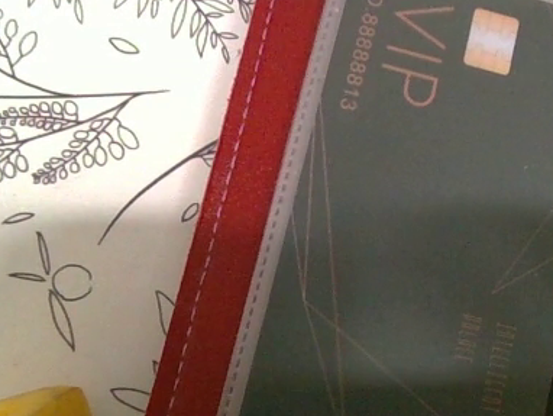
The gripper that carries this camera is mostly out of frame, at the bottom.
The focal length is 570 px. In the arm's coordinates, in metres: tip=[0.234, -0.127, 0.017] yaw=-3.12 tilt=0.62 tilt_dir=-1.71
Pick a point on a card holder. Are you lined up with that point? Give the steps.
Card holder: at (228, 234)
Where the gripper would land if lowered straight down: (370, 409)
Error right in the picture ≈ -0.023 m
Error up in the picture ≈ 0.029 m
Picture right, in the arm's axes = (cos(yaw), sin(yaw)) = (cos(-3.12), sin(-3.12)) = (-1.000, -0.022)
Picture up, in the arm's axes = (-sin(yaw), cos(yaw)) = (0.022, -1.000)
Move = error right × picture right + error up × picture up = -0.023 × (-1.000, -0.022) + 0.029 × (0.022, -1.000) = (0.024, -0.028) m
Target = tip + move = (0.234, -0.127) + (0.024, -0.028) = (0.258, -0.155) m
Length of the move = √(0.024² + (-0.028)²) = 0.037 m
Lined up (within 0.02 m)? 0.037 ≥ 0.02, so no
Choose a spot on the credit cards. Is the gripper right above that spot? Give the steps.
Credit cards: at (449, 247)
Where the gripper would land if lowered straight down: (370, 409)
Error right in the picture ≈ 0.014 m
Error up in the picture ≈ 0.026 m
Picture right, in the arm's axes = (cos(yaw), sin(yaw)) = (cos(-3.12), sin(-3.12)) = (-1.000, -0.022)
Picture up, in the arm's axes = (-sin(yaw), cos(yaw)) = (0.022, -1.000)
Move = error right × picture right + error up × picture up = 0.014 × (-1.000, -0.022) + 0.026 × (0.022, -1.000) = (-0.013, -0.026) m
Target = tip + move = (0.234, -0.127) + (-0.013, -0.026) = (0.221, -0.153) m
Length of the move = √((-0.013)² + (-0.026)²) = 0.029 m
Lined up (within 0.02 m)? 0.029 ≥ 0.02, so no
